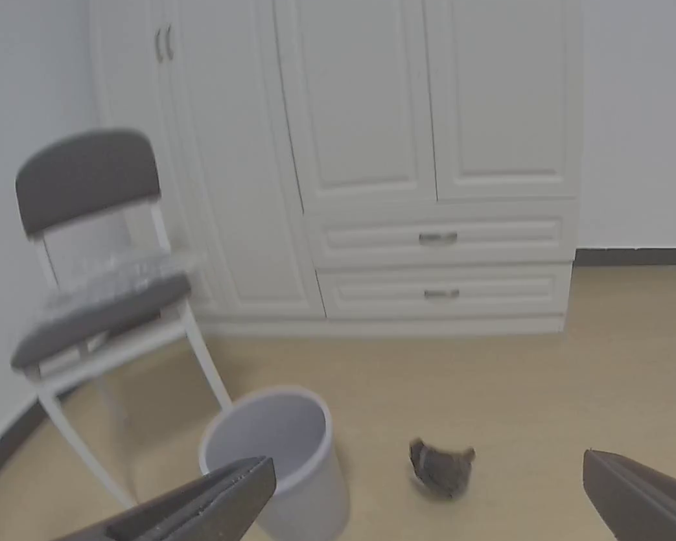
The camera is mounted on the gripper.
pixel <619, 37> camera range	87.5cm
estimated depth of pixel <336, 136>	90.7cm
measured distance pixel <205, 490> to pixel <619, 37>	168.8cm
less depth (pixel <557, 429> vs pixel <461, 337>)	Pixel <557, 429>
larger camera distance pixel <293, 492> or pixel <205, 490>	Pixel <293, 492>
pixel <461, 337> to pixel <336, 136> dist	72.4cm
